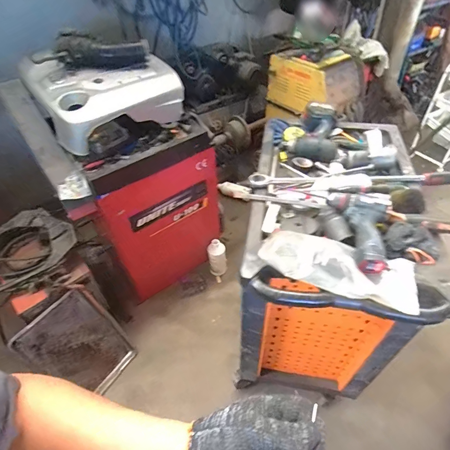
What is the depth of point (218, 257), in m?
1.766
